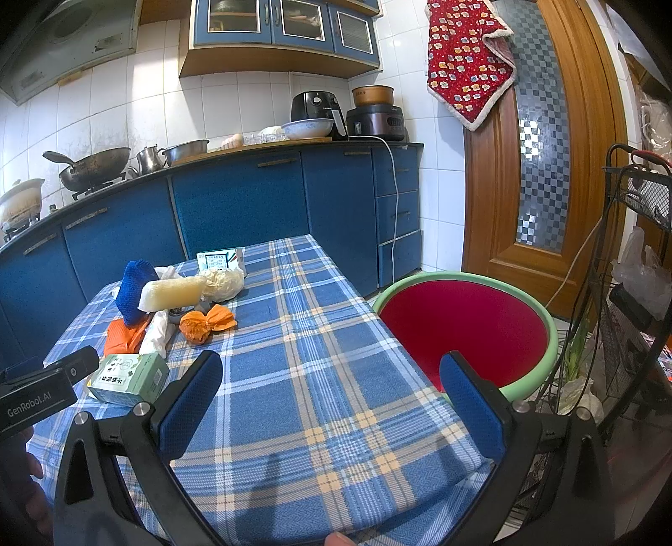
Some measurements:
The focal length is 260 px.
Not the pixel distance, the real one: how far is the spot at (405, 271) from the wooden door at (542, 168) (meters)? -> 0.956 m
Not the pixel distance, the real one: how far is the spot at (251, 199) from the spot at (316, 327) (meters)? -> 0.656 m
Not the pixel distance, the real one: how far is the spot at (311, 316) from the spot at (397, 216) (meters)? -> 1.128 m
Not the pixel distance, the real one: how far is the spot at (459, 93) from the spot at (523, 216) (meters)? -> 0.629 m
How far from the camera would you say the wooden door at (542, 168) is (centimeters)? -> 77.3 cm
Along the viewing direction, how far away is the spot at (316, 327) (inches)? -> 10.5 in
